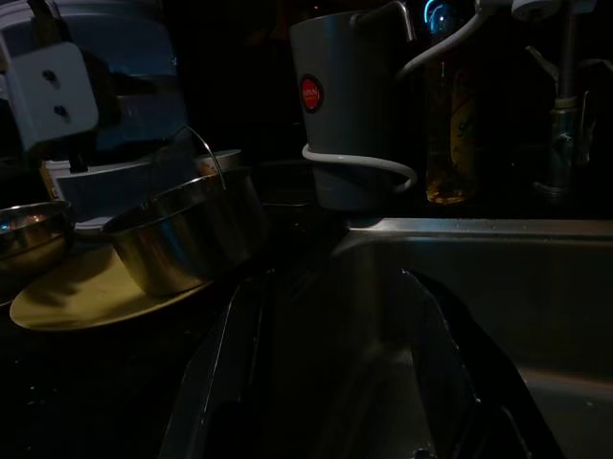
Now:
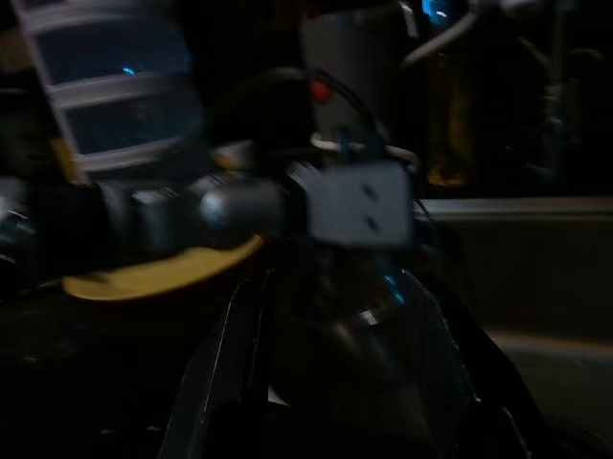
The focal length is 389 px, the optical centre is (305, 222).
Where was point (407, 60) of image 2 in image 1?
[406, 67]
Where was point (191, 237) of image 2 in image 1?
moved
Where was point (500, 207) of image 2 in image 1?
[503, 228]
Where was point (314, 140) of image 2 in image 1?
[305, 151]
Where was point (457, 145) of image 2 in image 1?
[457, 160]
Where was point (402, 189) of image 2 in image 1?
moved
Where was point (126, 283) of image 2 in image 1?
[84, 306]
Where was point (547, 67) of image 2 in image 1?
[556, 78]
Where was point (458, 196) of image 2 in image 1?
[457, 215]
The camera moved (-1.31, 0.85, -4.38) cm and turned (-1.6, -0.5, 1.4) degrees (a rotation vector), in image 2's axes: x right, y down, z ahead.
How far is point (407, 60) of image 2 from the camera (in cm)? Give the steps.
Same point in image 1: (406, 67)
Lens distortion: small
With the camera's turn undone = (406, 67) rotated by (1.6, 0.5, -1.4) degrees = (407, 51)
Disparity in y = 51 - 60 = -9 px, too small to triangulate
Depth by eye ≈ 51.1 cm
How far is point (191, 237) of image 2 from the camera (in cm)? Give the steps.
Same point in image 1: it moved, so can't triangulate
Depth by eye ≈ 25.8 cm
